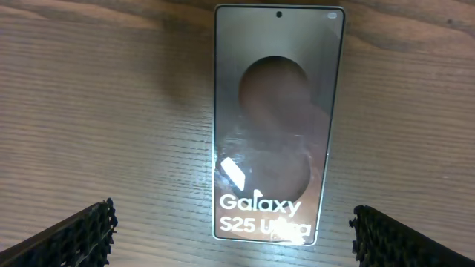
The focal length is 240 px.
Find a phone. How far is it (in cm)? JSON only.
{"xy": [277, 41], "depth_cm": 14.3}
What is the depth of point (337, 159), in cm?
17.1
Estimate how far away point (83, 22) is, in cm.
15.2
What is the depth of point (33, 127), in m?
0.172
